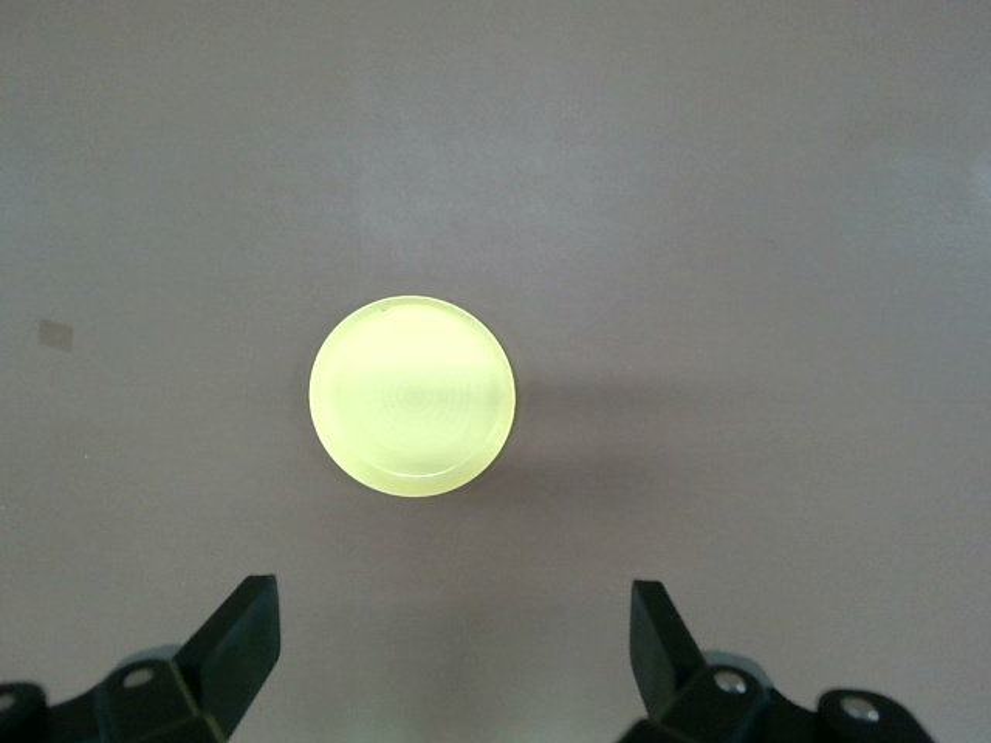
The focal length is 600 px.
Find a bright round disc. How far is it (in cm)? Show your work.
Location: (411, 380)
Edge pixels: (310, 396), (514, 396)
Size in pixels = 514 − 310 = 204 px
True size ≈ 18.6 cm
Distance from the camera = focal length × true size / size in pixels = 600 × 18.6 / 204 = 54.7 cm
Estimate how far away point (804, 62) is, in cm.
51.7
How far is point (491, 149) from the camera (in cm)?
52.6
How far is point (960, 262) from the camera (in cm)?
54.4
